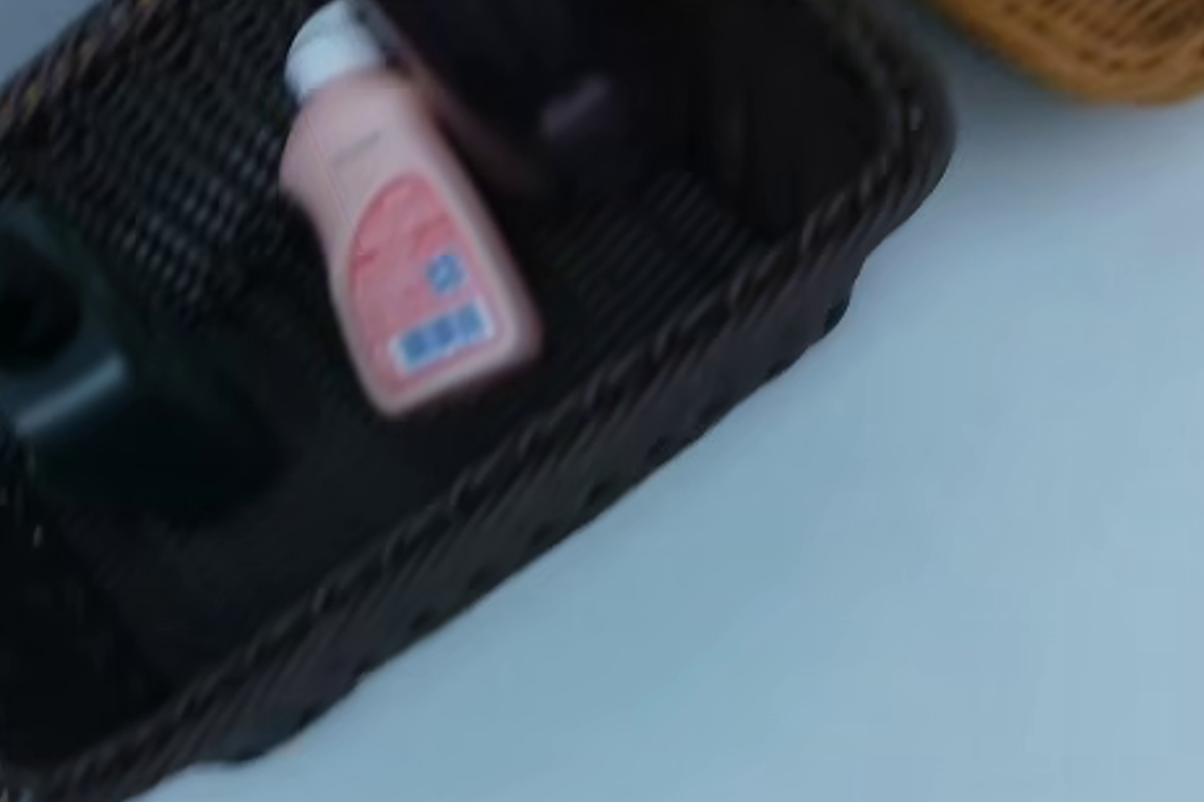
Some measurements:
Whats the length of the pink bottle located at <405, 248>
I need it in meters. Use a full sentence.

The estimate for the length of the pink bottle located at <405, 248> is 0.110 metres.

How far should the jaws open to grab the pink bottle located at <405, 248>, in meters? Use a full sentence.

From the image, the width of the pink bottle located at <405, 248> is estimated at 0.047 metres.

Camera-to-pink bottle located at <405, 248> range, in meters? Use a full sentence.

Looking through the camera, the pink bottle located at <405, 248> is about 0.437 metres away.

